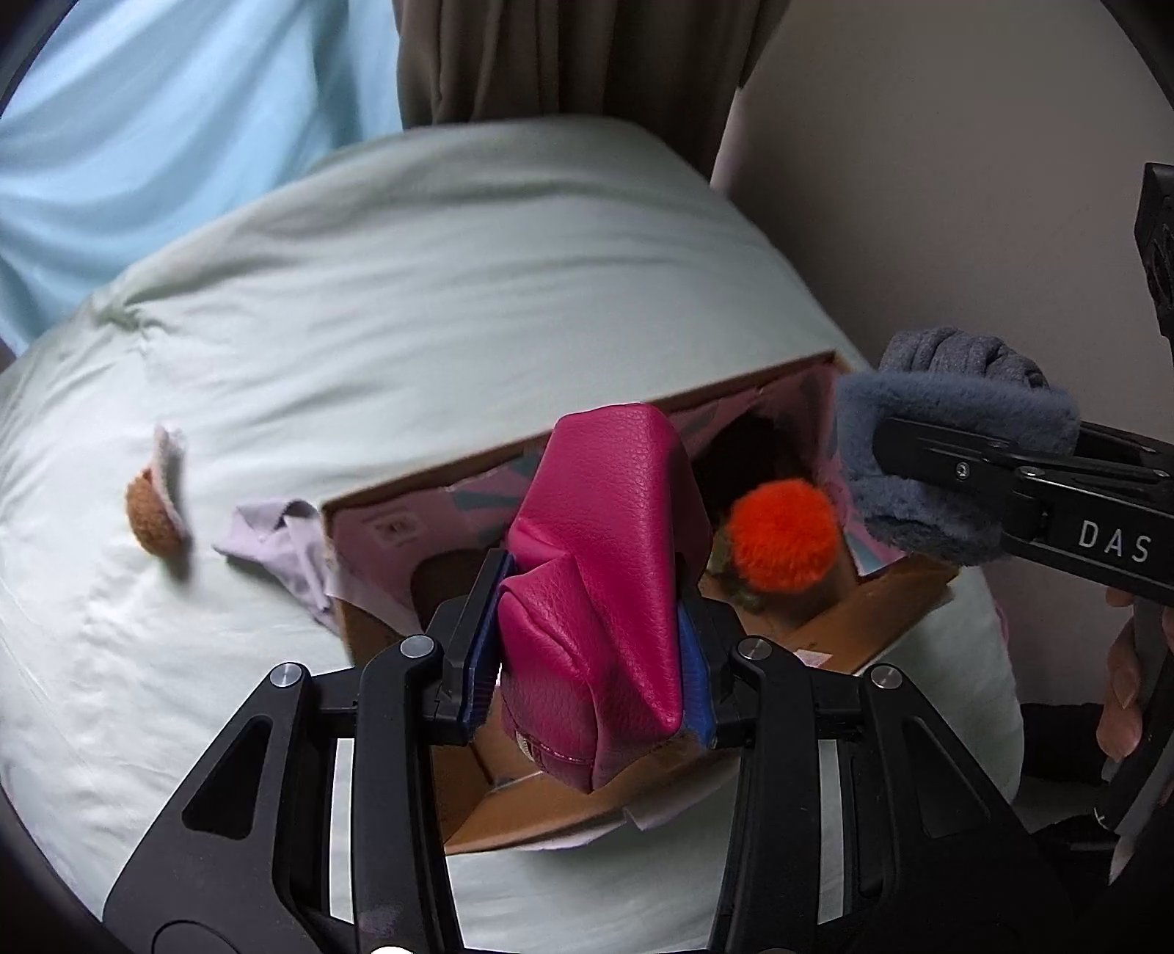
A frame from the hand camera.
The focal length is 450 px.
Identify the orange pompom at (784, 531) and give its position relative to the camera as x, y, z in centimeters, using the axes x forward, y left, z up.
(24.2, -11.4, -4.7)
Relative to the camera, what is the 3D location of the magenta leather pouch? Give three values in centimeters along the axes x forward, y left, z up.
(10.7, -0.5, -1.5)
